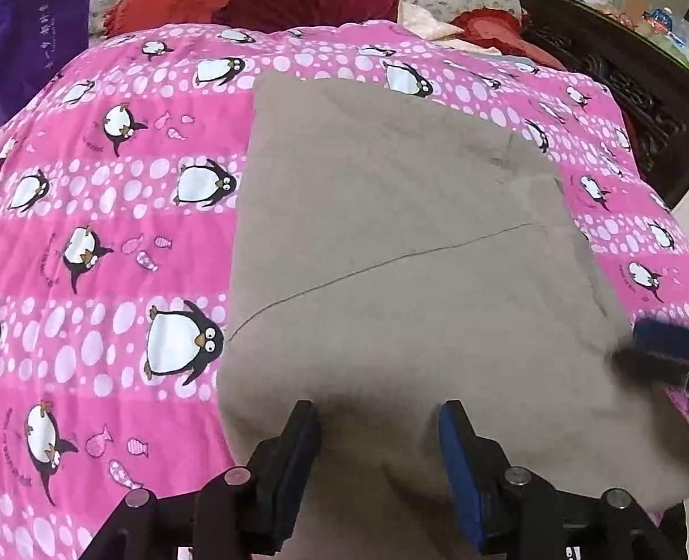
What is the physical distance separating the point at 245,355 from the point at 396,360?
60 millimetres

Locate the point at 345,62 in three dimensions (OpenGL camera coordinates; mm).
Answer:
(-5, 223, -307)

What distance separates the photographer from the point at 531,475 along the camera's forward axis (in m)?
0.066

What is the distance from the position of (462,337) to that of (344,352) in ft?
0.156

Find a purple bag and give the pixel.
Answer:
(13, 42)

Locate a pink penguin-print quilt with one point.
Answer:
(70, 258)

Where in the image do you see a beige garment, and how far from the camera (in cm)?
[404,258], 15.2 cm

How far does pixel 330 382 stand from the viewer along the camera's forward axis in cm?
12.3

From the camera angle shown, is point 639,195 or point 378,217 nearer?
point 378,217

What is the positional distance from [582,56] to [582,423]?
1.146 meters

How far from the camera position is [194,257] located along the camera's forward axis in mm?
219

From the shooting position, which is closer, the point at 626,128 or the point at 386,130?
the point at 386,130

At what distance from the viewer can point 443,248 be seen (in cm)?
15.7

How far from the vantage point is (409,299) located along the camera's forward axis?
0.461 feet

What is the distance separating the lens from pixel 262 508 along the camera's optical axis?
0.067 m

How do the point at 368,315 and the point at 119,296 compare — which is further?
the point at 119,296

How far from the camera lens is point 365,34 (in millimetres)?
429

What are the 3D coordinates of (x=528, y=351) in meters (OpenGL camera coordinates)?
(0.078, -0.029, -0.131)

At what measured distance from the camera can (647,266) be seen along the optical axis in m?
0.301
